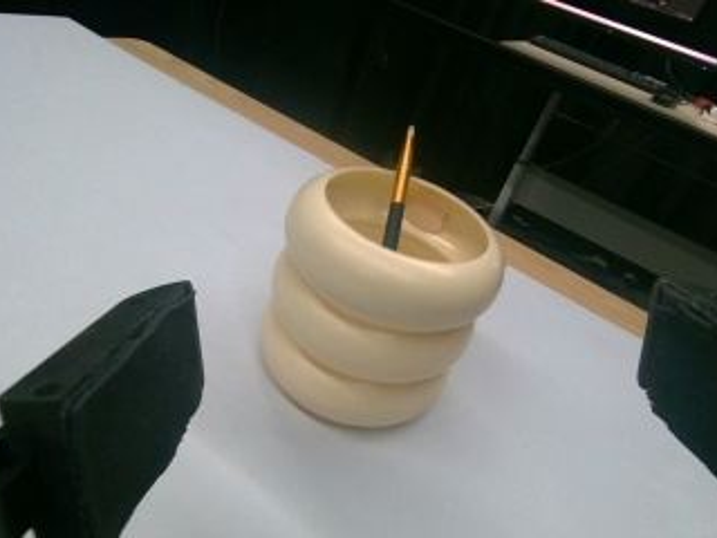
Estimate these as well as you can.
Point to the holder.
(382, 308)
Distance from camera to the surface at (458, 167): does it exceed 400 centimeters?
no
